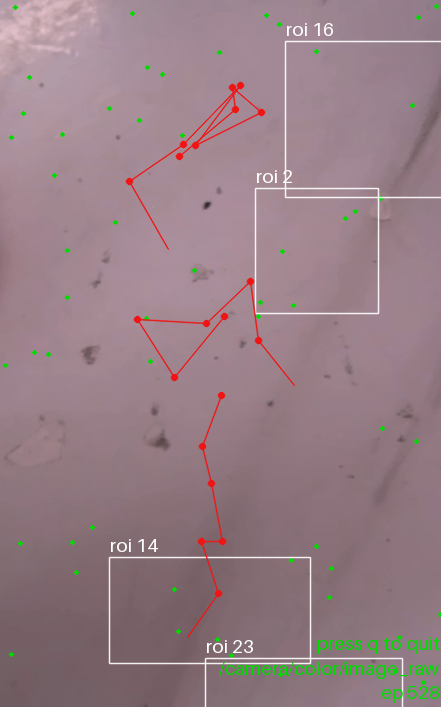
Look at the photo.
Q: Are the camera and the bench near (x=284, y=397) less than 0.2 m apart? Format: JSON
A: {"value": true}
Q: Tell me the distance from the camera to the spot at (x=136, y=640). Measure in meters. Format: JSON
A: {"value_m": 0.132}
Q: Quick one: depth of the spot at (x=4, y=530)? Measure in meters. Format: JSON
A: {"value_m": 0.122}
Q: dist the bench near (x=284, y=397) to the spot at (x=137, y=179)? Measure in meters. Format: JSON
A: {"value_m": 0.060}
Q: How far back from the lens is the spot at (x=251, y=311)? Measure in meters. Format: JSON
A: {"value_m": 0.133}
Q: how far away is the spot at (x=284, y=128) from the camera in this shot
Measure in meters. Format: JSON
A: {"value_m": 0.131}
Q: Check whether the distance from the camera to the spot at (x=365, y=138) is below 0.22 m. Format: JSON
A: {"value": true}
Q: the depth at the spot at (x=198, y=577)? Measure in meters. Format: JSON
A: {"value_m": 0.134}
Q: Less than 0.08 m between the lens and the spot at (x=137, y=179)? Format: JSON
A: {"value": false}
